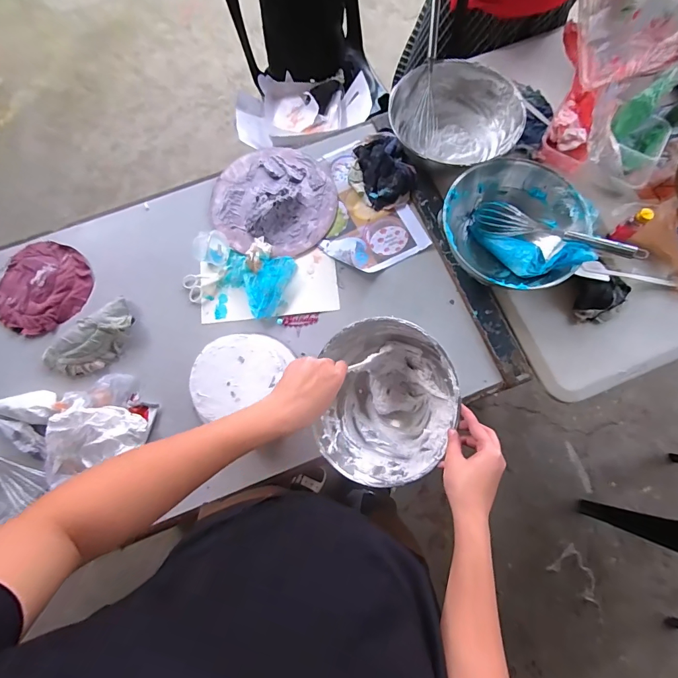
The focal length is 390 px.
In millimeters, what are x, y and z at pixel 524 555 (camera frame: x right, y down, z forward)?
(564, 659, 1174)

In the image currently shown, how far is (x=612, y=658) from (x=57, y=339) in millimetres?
1680

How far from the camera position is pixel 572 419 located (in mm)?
1271

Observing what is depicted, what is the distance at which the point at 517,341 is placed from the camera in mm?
676

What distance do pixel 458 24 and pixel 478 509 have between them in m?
0.956

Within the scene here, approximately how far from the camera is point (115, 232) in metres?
0.727

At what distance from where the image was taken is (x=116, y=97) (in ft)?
5.013

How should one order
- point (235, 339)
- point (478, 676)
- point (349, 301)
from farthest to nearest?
1. point (349, 301)
2. point (235, 339)
3. point (478, 676)

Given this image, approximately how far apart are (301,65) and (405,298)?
35.61 inches

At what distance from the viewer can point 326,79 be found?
117.2 centimetres

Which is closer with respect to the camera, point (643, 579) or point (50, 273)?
point (50, 273)

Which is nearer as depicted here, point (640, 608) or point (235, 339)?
point (235, 339)

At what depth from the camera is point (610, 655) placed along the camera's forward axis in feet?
3.756

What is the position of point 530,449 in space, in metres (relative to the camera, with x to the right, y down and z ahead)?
(0.643, 0.370, 1.297)

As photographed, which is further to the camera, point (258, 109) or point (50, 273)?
point (258, 109)

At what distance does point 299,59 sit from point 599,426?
1.504m

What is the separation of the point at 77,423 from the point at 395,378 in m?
0.513

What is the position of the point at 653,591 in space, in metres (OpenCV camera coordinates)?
(0.966, 0.773, 1.183)

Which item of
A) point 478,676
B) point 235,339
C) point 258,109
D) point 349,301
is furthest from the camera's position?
point 258,109

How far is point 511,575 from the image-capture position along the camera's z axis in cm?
115.1

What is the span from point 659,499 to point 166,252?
1592 millimetres

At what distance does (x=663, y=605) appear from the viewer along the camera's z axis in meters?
1.173

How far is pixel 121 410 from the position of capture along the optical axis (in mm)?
661
